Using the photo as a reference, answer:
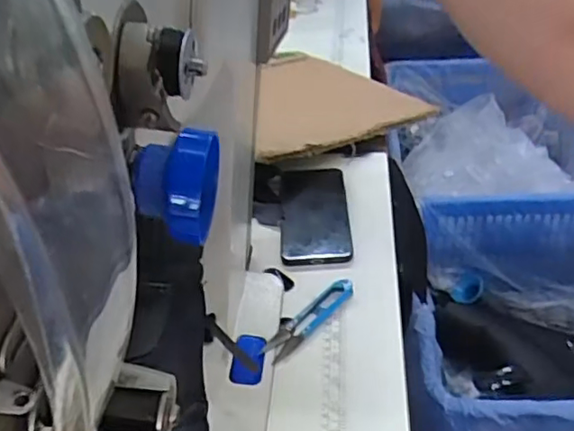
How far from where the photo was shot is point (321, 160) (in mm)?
794

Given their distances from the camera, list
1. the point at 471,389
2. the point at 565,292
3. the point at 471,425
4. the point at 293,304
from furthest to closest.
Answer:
the point at 565,292
the point at 471,389
the point at 471,425
the point at 293,304

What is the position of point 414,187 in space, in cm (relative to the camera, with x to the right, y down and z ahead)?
(28.6, -6.1, 130.6)

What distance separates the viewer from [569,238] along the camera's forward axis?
1.07 meters

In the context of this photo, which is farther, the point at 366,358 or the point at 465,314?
the point at 465,314

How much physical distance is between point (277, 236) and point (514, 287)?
659mm

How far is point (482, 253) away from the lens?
1.10 metres

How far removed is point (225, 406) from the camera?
49.9cm

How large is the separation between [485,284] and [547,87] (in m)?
0.76

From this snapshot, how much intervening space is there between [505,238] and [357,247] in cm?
53.5

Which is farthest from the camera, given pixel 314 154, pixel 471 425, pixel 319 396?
pixel 314 154

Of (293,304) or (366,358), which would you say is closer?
(366,358)

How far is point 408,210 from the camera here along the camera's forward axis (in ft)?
2.44

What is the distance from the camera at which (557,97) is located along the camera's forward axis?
0.43 metres

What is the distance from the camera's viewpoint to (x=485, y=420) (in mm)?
681

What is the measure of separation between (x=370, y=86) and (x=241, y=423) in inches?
30.17

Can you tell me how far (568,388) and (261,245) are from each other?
24.53 inches

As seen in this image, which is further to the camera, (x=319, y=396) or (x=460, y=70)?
(x=460, y=70)

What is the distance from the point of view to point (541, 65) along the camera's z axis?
0.41 meters

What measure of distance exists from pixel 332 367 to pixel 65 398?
0.41 meters

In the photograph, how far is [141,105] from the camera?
0.17 meters

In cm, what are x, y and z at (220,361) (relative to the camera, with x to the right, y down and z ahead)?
(-5.7, 12.6, 51.3)

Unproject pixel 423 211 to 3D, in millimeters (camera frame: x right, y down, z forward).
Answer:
(247, -7, 1058)
